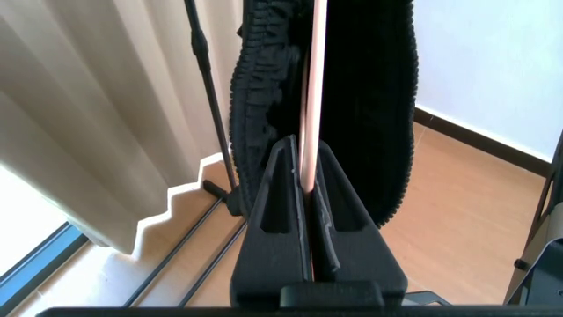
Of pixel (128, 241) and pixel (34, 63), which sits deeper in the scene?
Pixel (128, 241), I'd say.

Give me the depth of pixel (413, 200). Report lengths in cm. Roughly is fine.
It's 130cm away.

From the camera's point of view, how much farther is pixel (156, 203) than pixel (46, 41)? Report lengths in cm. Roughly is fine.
By about 54cm.

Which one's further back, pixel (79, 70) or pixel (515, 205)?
Looks like pixel (515, 205).

